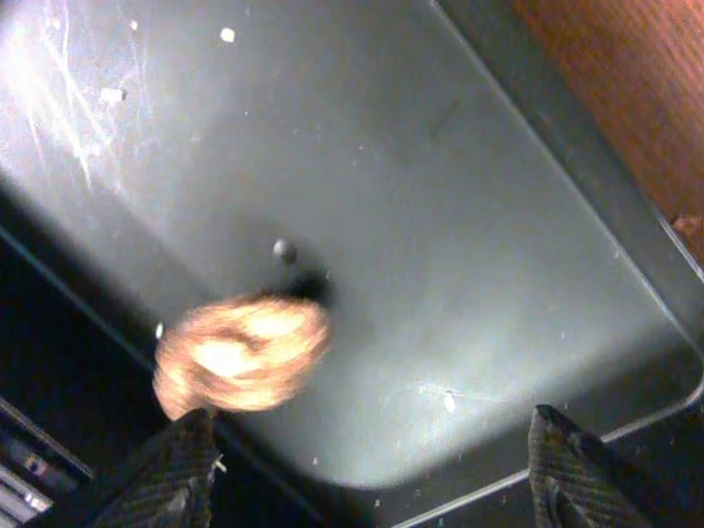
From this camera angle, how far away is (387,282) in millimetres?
157

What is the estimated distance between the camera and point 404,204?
0.476 feet

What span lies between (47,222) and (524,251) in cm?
16.7

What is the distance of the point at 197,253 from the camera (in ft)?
0.56

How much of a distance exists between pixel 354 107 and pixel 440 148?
0.03 meters

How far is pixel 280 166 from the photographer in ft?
0.49

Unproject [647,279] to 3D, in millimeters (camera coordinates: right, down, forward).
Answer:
(88, 5, 137)

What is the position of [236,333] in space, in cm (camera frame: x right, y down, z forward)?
(-3.6, 2.2, 15.4)

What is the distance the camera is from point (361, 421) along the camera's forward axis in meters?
0.18

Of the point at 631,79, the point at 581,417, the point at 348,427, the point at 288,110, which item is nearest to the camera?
the point at 631,79

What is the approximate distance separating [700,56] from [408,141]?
0.250ft

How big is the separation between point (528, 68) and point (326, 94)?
5.6cm

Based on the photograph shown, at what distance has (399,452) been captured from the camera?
0.19 meters

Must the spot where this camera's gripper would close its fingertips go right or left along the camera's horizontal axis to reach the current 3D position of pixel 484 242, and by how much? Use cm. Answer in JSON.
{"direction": "right", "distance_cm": 3.7}

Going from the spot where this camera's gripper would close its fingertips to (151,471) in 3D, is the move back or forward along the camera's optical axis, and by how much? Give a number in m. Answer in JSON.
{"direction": "back", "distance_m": 0.024}

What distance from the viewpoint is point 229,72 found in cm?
14.0

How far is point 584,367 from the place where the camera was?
154mm

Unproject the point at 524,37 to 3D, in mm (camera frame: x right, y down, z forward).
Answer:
(44, -58, 120)

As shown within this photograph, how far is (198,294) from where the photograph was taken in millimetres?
176

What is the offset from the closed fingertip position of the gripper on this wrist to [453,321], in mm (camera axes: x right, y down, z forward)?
(30, -14, 63)

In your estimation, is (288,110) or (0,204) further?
(0,204)

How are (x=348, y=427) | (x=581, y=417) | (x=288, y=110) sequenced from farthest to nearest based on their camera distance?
1. (x=348, y=427)
2. (x=581, y=417)
3. (x=288, y=110)

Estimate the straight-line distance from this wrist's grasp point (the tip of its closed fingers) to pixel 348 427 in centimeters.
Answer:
9.8

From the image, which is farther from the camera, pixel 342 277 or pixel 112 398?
pixel 112 398

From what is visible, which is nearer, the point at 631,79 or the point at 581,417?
the point at 631,79

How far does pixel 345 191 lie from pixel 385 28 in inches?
1.85

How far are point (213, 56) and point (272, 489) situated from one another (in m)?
0.17
